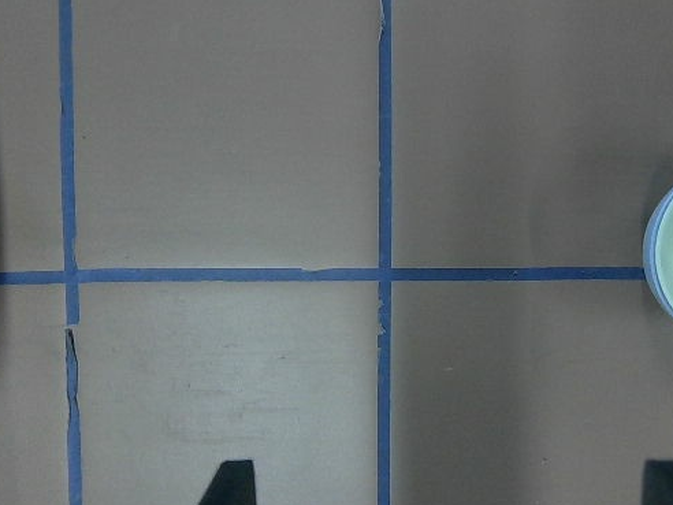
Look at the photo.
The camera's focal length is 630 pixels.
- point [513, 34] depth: 480 millimetres.
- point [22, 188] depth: 510 millimetres.
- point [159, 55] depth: 498 millimetres.
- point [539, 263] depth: 487 millimetres.
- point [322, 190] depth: 495 millimetres.
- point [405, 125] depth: 489 millimetres.
